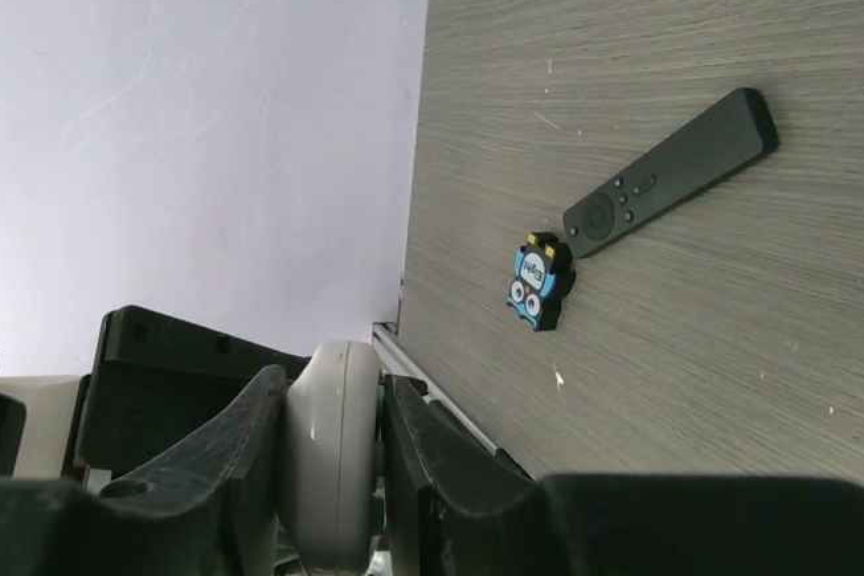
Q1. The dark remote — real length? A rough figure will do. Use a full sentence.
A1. Measured along its longest side, the dark remote is about 148mm.

